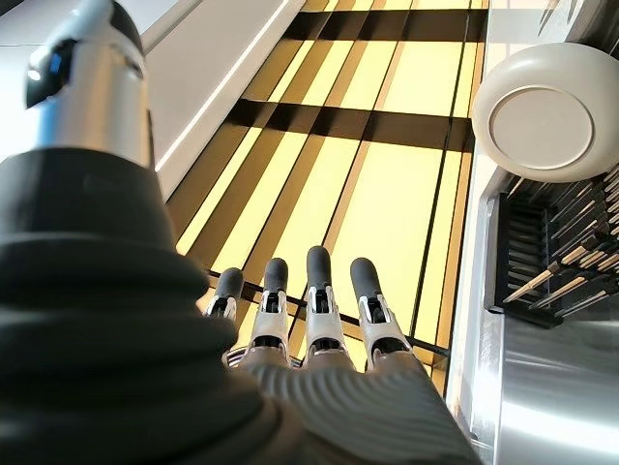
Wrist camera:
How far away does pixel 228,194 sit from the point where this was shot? Close to 93.4 cm.
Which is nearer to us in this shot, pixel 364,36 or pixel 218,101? Pixel 218,101 is closer.
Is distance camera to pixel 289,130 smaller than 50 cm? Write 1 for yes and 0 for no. 0
